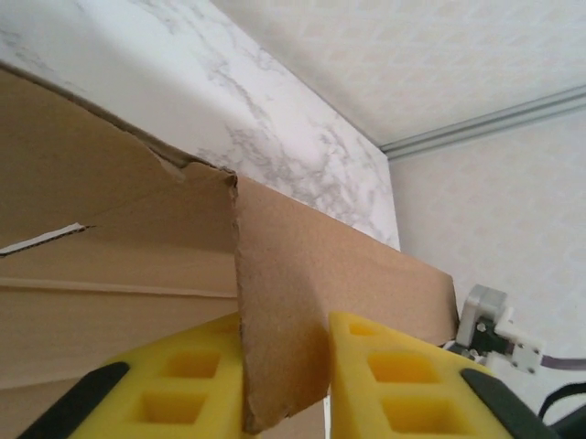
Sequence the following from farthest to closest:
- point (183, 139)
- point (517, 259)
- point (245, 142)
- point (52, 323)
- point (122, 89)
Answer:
point (517, 259) → point (245, 142) → point (183, 139) → point (122, 89) → point (52, 323)

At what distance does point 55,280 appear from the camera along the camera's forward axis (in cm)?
16.8

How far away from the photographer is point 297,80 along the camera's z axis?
1.583ft

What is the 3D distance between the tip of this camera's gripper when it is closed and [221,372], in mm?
36

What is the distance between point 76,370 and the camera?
169mm

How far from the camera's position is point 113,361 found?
2.56 inches

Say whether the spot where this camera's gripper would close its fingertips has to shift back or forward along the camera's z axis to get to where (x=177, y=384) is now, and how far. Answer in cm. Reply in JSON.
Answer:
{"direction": "back", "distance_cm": 3.7}

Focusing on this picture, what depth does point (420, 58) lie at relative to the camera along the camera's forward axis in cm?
49.8

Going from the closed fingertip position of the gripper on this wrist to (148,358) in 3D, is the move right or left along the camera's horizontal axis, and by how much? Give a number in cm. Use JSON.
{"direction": "left", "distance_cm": 2.7}

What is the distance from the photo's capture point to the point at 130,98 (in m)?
0.251

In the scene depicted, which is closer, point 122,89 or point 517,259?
point 122,89

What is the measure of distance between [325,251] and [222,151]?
0.799 ft

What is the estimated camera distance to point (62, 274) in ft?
0.556

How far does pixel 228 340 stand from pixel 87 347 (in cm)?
14.0

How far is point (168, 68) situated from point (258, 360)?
0.281 meters

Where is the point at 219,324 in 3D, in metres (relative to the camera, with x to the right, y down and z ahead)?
(-0.016, 0.024, 0.080)

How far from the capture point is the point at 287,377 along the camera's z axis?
2.86 inches

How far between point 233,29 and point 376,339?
0.385 meters

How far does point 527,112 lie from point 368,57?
38.7 cm

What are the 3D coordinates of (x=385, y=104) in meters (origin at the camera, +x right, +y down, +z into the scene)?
(0.164, -0.199, 0.627)

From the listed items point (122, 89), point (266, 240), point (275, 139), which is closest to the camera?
point (266, 240)

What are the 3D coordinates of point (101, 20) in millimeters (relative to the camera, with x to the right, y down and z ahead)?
(-130, -135, 243)

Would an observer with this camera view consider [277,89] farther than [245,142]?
Yes

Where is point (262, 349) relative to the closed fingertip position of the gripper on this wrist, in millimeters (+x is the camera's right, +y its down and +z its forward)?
(-7, -4, -26)

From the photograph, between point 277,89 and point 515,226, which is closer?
point 277,89

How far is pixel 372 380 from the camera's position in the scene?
0.198 feet

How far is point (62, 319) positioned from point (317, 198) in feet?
1.108
